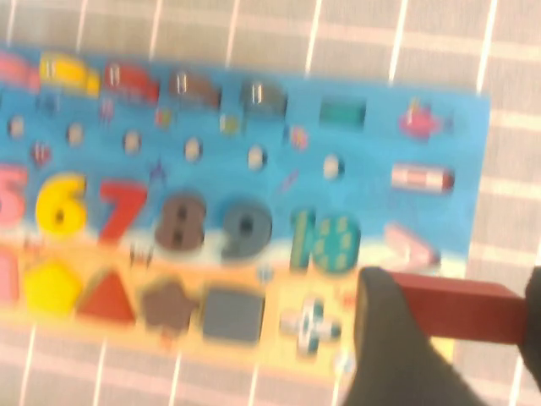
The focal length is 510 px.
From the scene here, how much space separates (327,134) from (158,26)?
127 mm

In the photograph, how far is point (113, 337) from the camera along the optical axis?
12.87 inches

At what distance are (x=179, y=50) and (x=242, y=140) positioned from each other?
0.07 metres

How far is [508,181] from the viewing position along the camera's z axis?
0.29m

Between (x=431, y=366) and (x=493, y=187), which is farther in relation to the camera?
(x=493, y=187)

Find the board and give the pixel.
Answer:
(287, 193)

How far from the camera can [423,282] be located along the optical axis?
0.13 metres

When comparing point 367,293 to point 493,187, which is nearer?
point 367,293

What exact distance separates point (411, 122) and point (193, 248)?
15.0 centimetres

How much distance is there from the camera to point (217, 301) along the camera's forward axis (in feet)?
1.02

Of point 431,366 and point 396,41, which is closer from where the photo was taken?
point 431,366

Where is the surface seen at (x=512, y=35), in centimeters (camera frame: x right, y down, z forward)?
(14.0, -9.8, 29.0)

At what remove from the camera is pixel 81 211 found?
32.6 centimetres

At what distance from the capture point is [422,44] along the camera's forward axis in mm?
298

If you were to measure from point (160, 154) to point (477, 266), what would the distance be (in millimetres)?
199

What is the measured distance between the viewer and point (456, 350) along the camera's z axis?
29.4 cm

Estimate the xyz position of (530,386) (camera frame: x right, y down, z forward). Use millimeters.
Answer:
(149, 100, 287)

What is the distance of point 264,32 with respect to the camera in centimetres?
31.3
